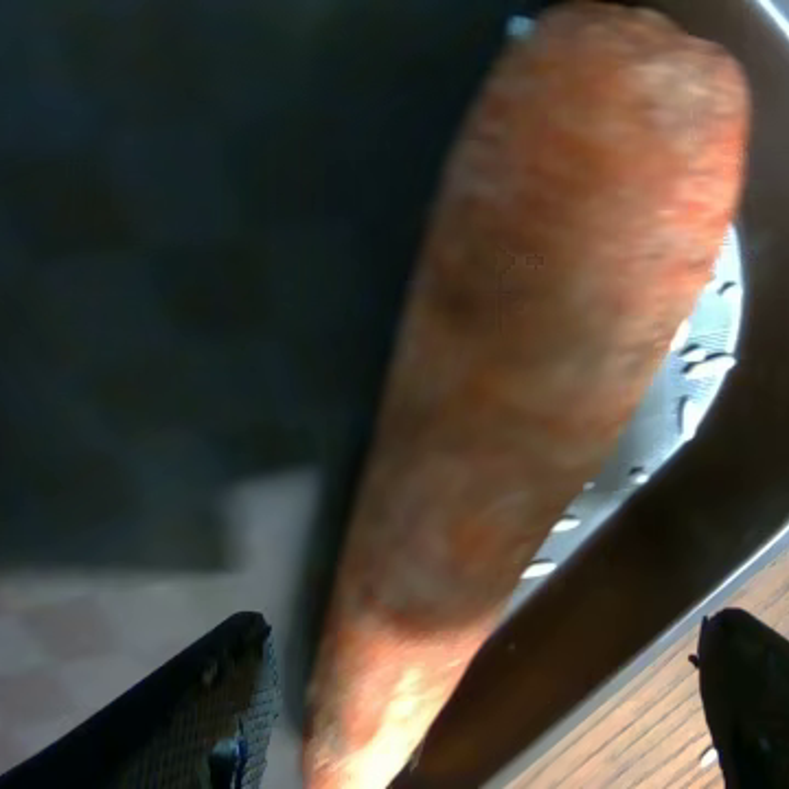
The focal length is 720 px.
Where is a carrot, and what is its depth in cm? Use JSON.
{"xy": [592, 174], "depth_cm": 6.0}
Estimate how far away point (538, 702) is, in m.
0.116
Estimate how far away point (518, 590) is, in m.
0.116
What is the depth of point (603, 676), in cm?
11.0
